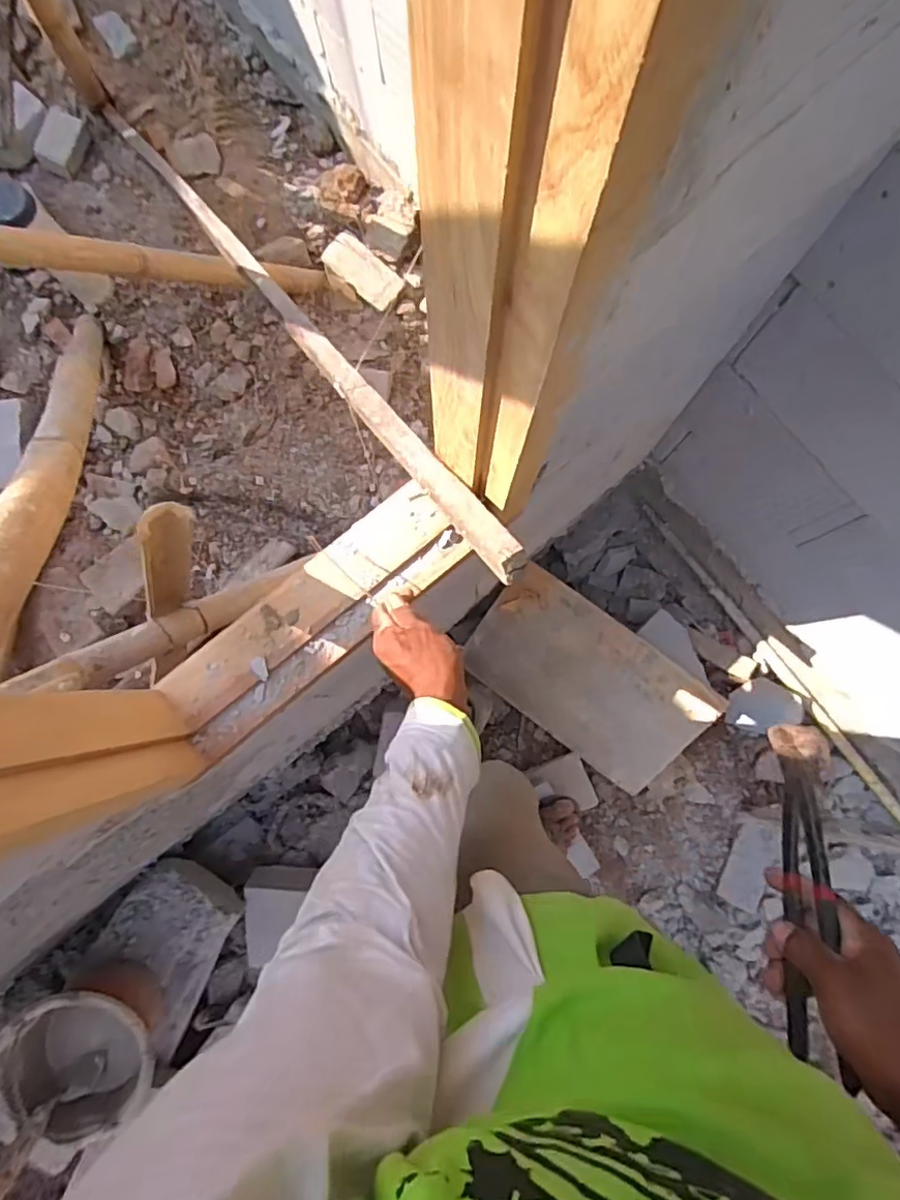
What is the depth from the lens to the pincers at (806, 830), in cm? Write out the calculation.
Edge pixels: (808, 726), (845, 1089)
Real size across the view ≈ 25.9 cm
Size in pixels = √((845 - 808)² + (1089 - 726)²) = 365 px
Focal length ≈ 620 px
Depth = focal length · real size / size in pixels = 620 · 25.9 / 365 = 44.0 cm
